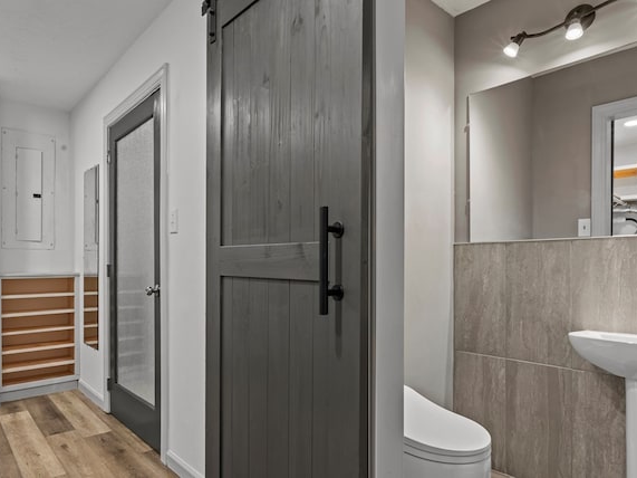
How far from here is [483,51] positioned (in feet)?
7.94

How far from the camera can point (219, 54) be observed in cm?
175

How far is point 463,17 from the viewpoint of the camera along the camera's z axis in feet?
8.22

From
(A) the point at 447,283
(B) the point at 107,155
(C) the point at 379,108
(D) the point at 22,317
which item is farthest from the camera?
(D) the point at 22,317

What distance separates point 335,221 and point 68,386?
3.60m

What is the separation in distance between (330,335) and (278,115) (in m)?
0.72

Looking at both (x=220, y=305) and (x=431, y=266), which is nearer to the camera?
(x=220, y=305)

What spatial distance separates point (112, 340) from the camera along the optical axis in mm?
3010

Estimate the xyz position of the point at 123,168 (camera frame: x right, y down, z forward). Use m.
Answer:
(-1.33, -0.48, 2.94)

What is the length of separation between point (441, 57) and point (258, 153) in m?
1.48

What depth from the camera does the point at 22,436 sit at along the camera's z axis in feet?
8.85

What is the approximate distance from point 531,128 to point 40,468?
3110 mm

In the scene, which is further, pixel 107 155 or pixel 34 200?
pixel 34 200

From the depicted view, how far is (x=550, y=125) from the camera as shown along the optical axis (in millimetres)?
2202

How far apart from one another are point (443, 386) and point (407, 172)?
1.19m

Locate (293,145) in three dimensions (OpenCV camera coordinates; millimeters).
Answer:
(-76, -286, 1340)

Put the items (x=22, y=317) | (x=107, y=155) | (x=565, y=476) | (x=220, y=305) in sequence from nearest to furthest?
(x=220, y=305) → (x=565, y=476) → (x=107, y=155) → (x=22, y=317)

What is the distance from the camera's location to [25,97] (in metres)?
3.67

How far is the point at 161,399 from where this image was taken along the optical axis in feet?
7.71

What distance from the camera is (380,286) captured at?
3.65 feet

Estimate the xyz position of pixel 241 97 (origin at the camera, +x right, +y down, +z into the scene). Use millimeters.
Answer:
(-284, -521, 1607)

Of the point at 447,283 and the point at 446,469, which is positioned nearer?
the point at 446,469

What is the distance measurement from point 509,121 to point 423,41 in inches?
24.4
